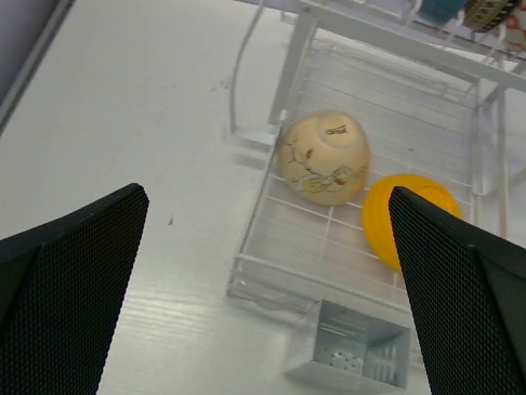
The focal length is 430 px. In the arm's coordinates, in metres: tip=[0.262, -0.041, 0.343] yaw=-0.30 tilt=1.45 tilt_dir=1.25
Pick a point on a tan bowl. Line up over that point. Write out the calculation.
Tan bowl: at (324, 150)
Where the gripper would land: (212, 335)
Error right in the picture ≈ 0.095 m
Error up in the picture ≈ 0.171 m
Picture right, in the arm's axes = (cos(yaw), sin(yaw)) = (cos(-0.30), sin(-0.30)) = (0.955, -0.296)
Picture up, in the arm's axes = (-sin(yaw), cos(yaw)) = (0.296, 0.955)
Move = error right * picture right + error up * picture up = 0.095 * (0.955, -0.296) + 0.171 * (0.296, 0.955) = (0.141, 0.135) m
Goal = tip + move = (0.262, -0.041) + (0.141, 0.135) = (0.403, 0.094) m
Length of the move = sqrt(0.141^2 + 0.135^2) = 0.195 m
Lined up before moving (within 0.02 m)? 0.195 >= 0.02, so no
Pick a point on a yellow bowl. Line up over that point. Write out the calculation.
Yellow bowl: at (377, 226)
Where the gripper would land: (212, 335)
Error right in the picture ≈ 0.165 m
Error up in the picture ≈ 0.109 m
Picture right, in the arm's axes = (cos(yaw), sin(yaw)) = (cos(-0.30), sin(-0.30)) = (0.955, -0.296)
Picture up, in the arm's axes = (-sin(yaw), cos(yaw)) = (0.296, 0.955)
Move = error right * picture right + error up * picture up = 0.165 * (0.955, -0.296) + 0.109 * (0.296, 0.955) = (0.190, 0.055) m
Goal = tip + move = (0.262, -0.041) + (0.190, 0.055) = (0.452, 0.014) m
Length of the move = sqrt(0.190^2 + 0.055^2) = 0.198 m
Lined up before moving (within 0.02 m)? 0.198 >= 0.02, so no
